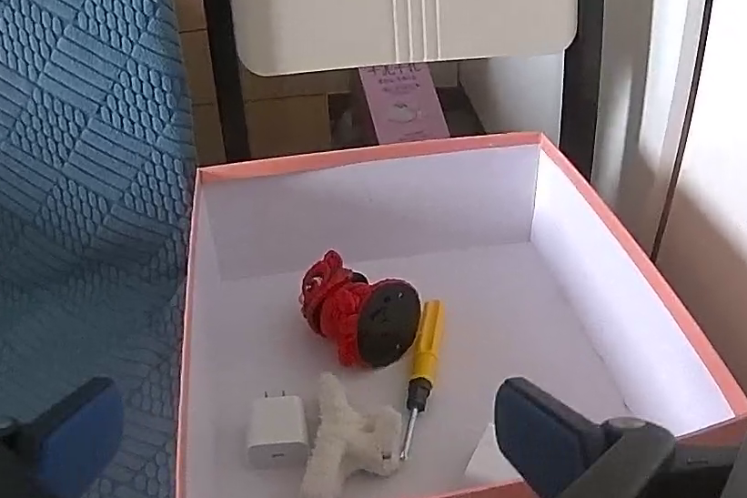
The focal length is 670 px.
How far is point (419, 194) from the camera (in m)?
0.61
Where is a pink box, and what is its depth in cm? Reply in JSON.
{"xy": [655, 292], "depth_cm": 43.2}
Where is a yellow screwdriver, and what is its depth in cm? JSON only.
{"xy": [425, 360], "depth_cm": 53.5}
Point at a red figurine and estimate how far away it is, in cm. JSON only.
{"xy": [359, 315], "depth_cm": 50.5}
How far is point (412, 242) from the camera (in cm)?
63.4
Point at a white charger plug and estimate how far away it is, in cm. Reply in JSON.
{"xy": [275, 433], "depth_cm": 45.8}
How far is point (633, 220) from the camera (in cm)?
71.4
